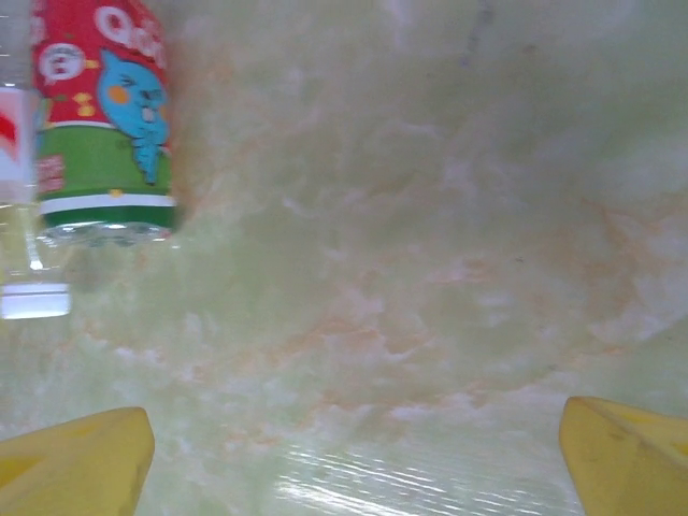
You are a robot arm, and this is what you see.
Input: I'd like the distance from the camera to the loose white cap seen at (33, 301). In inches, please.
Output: 9 inches
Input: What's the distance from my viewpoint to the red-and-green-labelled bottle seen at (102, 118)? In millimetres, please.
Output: 191 millimetres
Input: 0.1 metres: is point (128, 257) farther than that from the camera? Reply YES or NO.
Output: YES
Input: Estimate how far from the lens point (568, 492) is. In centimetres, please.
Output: 15 centimetres
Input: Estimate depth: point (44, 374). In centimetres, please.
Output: 29 centimetres
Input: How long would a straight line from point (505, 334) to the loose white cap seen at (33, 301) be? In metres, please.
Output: 0.24 metres
